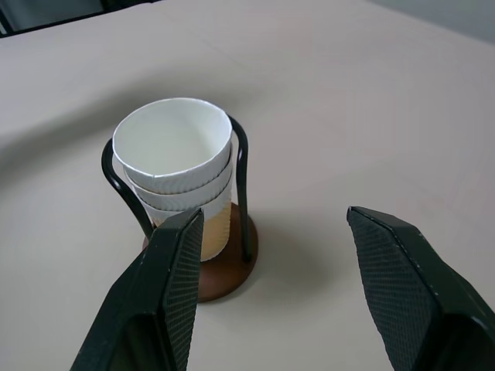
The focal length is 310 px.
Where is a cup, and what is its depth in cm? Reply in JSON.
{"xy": [171, 144], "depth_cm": 21.3}
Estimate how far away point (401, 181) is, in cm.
33.9
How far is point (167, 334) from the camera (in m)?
0.061
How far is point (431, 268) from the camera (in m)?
0.065
